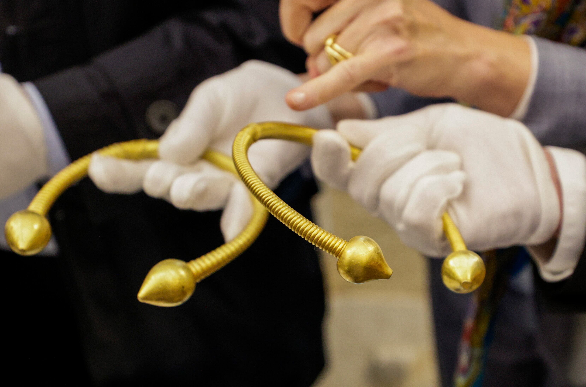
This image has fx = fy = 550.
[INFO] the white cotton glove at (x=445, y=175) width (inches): 3.7
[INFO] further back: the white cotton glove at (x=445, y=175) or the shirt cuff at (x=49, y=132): shirt cuff
